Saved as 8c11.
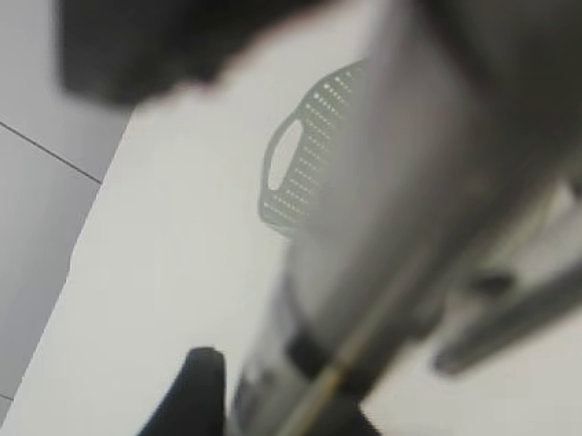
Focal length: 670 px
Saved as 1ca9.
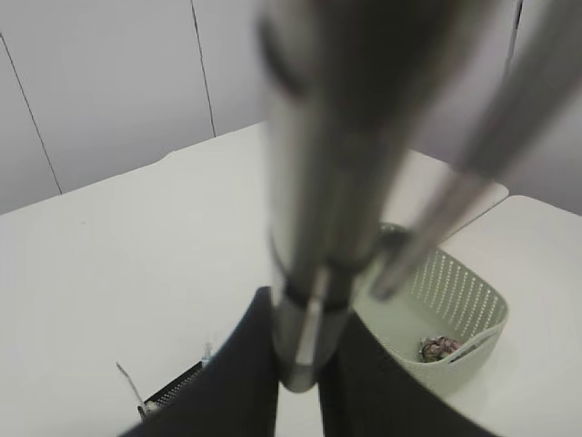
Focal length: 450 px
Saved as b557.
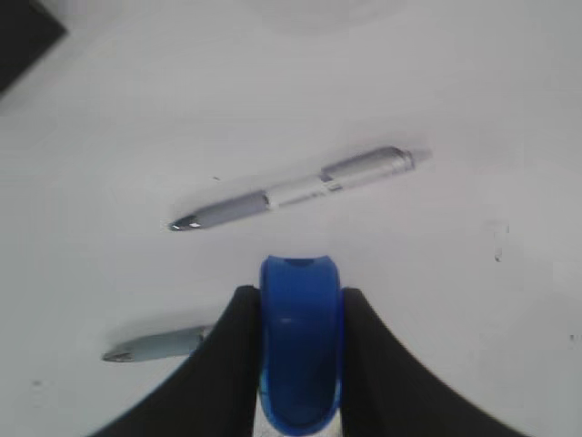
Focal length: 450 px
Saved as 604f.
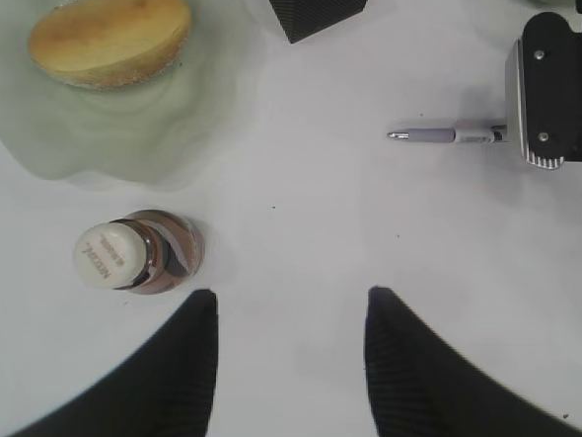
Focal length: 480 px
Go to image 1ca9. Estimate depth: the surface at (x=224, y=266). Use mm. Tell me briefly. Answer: Looks like 661 mm.
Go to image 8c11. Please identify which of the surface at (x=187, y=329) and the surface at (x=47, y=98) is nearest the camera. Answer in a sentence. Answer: Pretty sure it's the surface at (x=187, y=329).
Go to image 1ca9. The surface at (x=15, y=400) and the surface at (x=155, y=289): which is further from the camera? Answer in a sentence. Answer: The surface at (x=155, y=289) is the farther one.
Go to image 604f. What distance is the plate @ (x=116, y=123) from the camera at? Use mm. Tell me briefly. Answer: Depth: 396 mm.
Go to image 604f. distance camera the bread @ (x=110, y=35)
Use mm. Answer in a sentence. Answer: The depth is 338 mm.
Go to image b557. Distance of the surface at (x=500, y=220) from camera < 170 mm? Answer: No.
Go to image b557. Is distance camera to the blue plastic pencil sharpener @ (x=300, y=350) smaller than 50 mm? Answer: No.
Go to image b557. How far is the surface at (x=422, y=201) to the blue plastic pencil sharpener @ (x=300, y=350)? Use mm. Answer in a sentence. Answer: My estimate is 174 mm.
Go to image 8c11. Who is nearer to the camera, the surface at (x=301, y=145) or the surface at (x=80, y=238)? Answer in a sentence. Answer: The surface at (x=301, y=145) sits closer.
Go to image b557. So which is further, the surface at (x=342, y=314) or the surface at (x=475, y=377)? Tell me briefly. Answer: The surface at (x=475, y=377), by depth.
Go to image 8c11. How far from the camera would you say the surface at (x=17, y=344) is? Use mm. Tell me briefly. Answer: 950 mm, roughly.
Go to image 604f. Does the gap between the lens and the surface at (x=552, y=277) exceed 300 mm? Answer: Yes.
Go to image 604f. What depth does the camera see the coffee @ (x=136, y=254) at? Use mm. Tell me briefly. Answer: 245 mm.
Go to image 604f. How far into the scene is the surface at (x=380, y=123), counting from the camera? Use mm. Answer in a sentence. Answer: The surface at (x=380, y=123) sits about 411 mm away.
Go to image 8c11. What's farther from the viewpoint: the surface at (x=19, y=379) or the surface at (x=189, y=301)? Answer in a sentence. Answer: My answer is the surface at (x=19, y=379).
